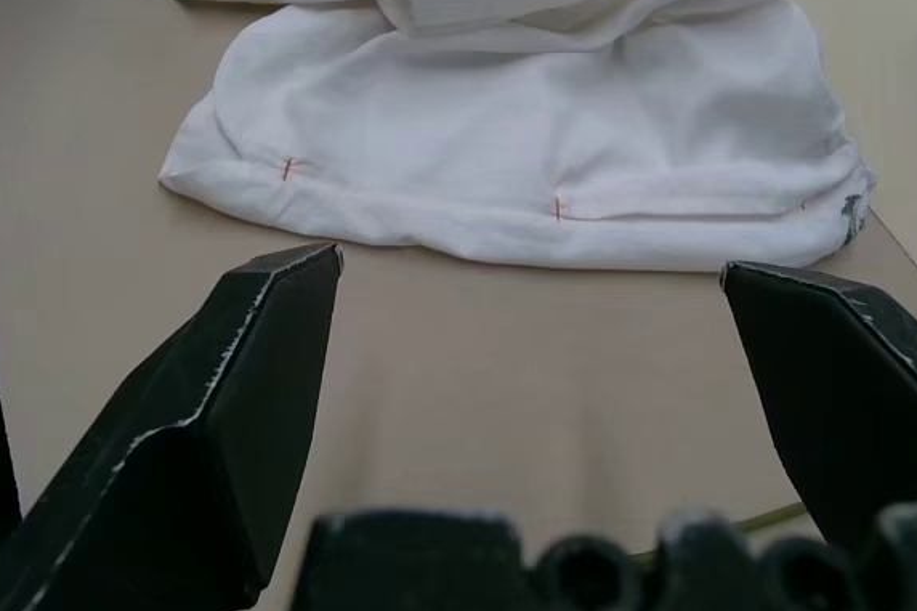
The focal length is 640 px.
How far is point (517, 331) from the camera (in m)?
0.227
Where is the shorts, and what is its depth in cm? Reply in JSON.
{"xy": [515, 89], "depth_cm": 28.0}
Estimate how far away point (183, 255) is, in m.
0.203
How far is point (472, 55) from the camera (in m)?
0.282
